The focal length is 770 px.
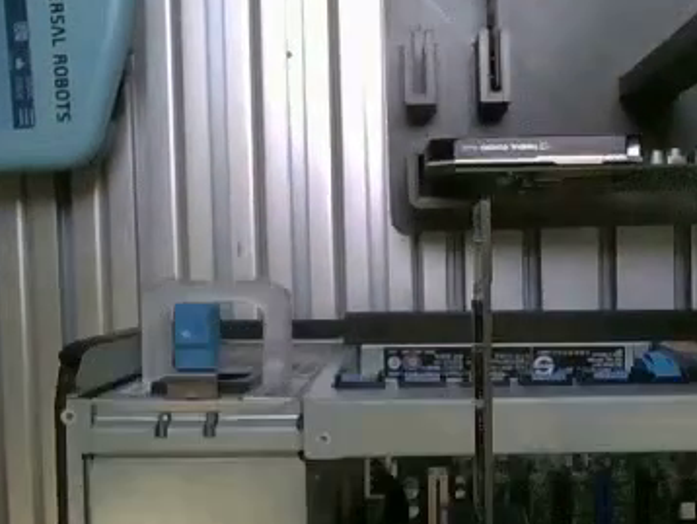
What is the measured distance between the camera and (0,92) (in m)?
0.375

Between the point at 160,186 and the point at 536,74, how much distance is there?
0.651 ft

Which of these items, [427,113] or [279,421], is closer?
[279,421]

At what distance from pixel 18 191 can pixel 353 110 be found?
176 millimetres

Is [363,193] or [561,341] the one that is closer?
[561,341]

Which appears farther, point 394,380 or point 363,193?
point 363,193

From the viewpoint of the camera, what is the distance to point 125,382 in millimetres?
262

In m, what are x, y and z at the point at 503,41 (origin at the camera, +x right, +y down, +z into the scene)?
(0.074, -0.105, 0.364)

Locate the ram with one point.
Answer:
[481, 386]

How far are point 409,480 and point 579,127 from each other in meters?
0.194

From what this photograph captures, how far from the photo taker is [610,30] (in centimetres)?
37.9

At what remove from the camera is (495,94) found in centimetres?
36.3

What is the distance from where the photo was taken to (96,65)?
0.366m

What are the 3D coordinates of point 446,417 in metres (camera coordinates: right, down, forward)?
(0.029, 0.045, 0.220)

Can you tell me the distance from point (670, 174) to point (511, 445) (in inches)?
6.39

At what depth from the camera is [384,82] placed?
394 mm

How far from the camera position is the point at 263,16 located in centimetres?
40.2

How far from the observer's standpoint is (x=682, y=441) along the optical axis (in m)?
0.215
